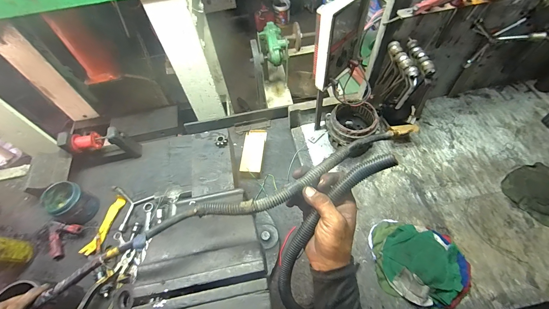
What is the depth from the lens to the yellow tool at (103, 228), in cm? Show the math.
Edge pixels: (125, 199), (85, 256)
Actual span across the line of sight ≈ 19.1 cm
Span in pixels = sqrt((125 - 85)^2 + (256 - 199)^2) = 70 px
Focal length ≈ 250 px
Distance = focal length * actual span / span in pixels = 250 * 19.1 / 70 = 68.2 cm
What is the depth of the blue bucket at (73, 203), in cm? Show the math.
Edge pixels: (46, 189), (91, 219)
Actual span across the line of sight ≈ 15.0 cm
Span in pixels = sqrt((91 - 46)^2 + (219 - 189)^2) = 54 px
Distance = focal length * actual span / span in pixels = 250 * 15.0 / 54 = 69.4 cm
